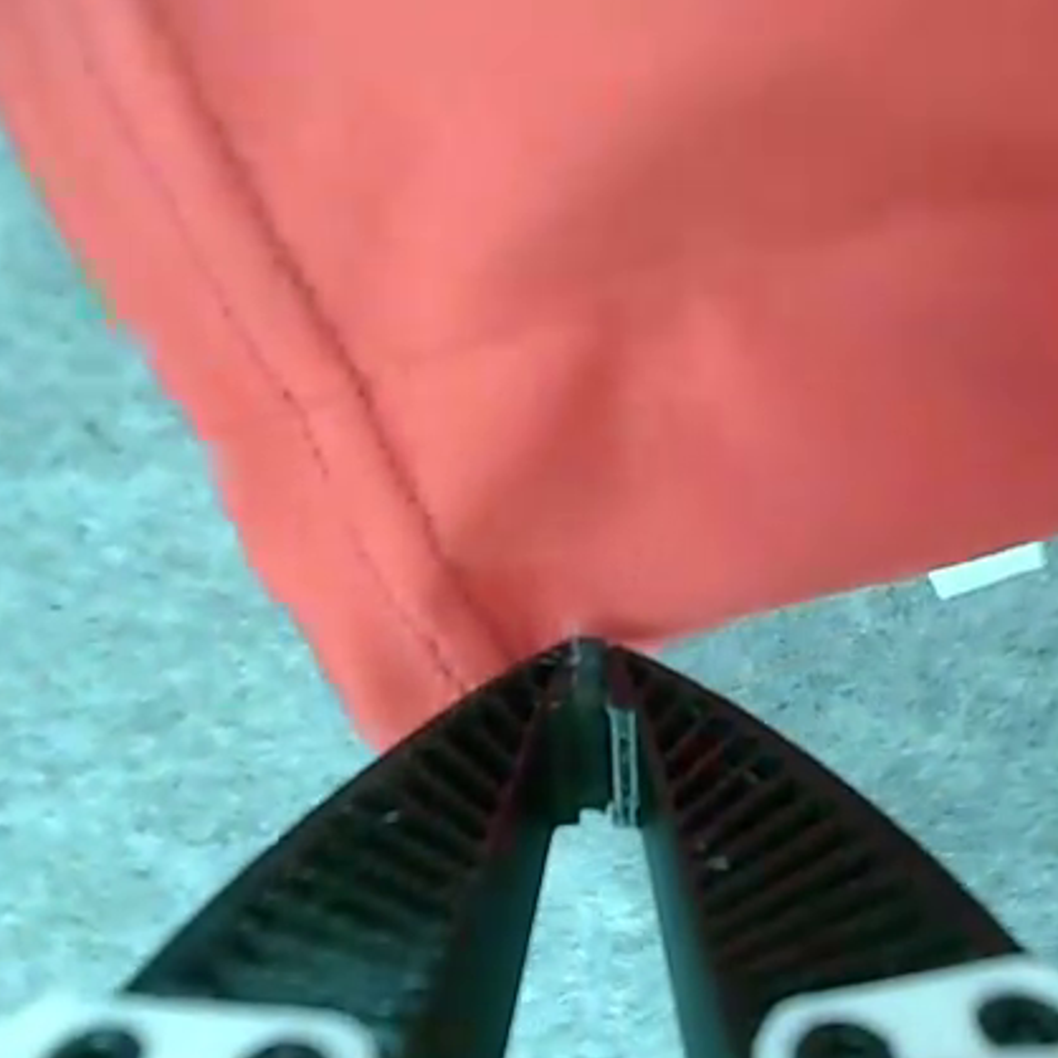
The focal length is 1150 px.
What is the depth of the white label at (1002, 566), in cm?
14.9
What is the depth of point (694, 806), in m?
0.100
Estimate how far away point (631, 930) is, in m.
0.180
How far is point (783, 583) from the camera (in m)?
0.149
